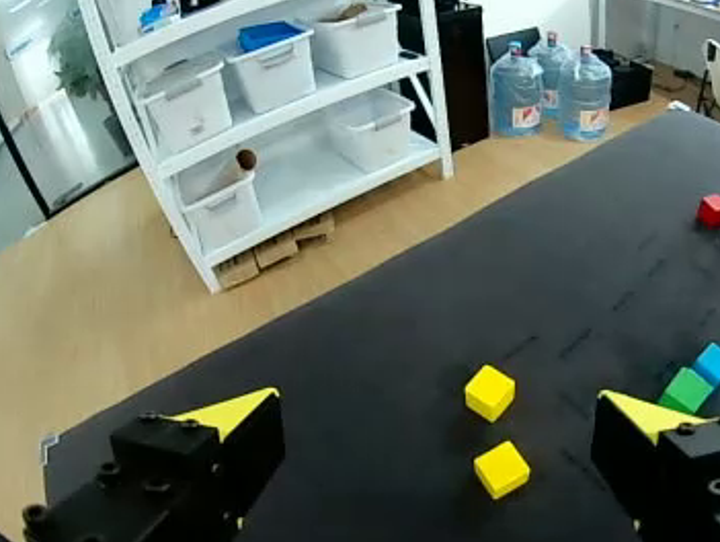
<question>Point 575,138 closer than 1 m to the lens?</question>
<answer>Nope.</answer>
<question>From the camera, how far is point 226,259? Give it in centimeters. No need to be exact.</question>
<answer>The camera is 167 cm from point 226,259.</answer>
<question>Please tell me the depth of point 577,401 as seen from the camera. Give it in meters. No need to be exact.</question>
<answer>Point 577,401 sits about 0.32 m away.</answer>
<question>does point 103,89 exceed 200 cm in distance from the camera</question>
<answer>Yep.</answer>
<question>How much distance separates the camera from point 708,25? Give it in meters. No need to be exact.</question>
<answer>It's 1.68 m away.</answer>
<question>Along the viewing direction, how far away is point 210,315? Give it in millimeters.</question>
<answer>1544 mm or so.</answer>
